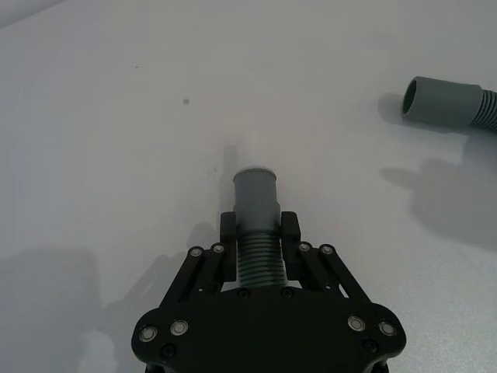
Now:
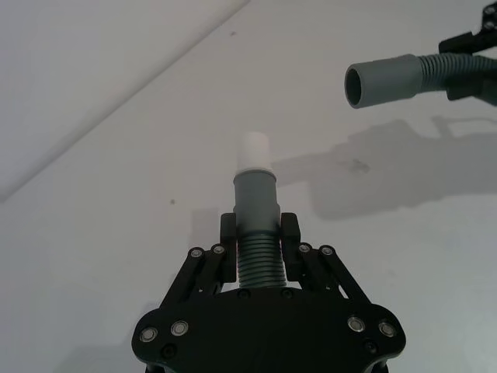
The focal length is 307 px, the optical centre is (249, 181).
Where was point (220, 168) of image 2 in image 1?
[263, 74]
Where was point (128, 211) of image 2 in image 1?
[129, 98]
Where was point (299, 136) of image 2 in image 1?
[369, 63]
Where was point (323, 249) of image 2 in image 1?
on the gripper
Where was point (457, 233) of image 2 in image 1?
out of view
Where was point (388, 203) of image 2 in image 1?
[467, 173]
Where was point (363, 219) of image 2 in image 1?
[433, 183]
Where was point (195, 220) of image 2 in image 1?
[218, 131]
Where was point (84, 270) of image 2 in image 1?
[53, 159]
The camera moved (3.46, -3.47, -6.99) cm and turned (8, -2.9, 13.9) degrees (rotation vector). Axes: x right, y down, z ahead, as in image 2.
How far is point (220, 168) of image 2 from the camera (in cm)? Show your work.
Same point in image 1: (263, 74)
Lens distortion: small
Corrected for the turn = (263, 74) rotated by (-8, 2.9, -13.9) degrees = (258, 118)
Disparity in y = 118 - 168 = -50 px
Pixels from centre = 118 - 181 = -63 px
Depth = (focal length * move down - pixels from centre * move ahead) / disparity = (307 * (-3.47) - (-63) * (-6.99)) / (-50) = (-1065.29 - 440.37) / (-50) = -1505.66 / (-50) = 30.1 cm
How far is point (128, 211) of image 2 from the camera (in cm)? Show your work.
Same point in image 1: (129, 98)
Lens distortion: small
Corrected for the turn = (129, 98) rotated by (-8, 2.9, -13.9) degrees = (138, 171)
Disparity in y = 171 - 211 = -40 px
Pixels from centre = 171 - 181 = -10 px
Depth = (focal length * move down - pixels from centre * move ahead) / disparity = (307 * (-3.47) - (-10) * (-6.99)) / (-40) = (-1065.29 - 69.9) / (-40) = -1135.19 / (-40) = 28.4 cm
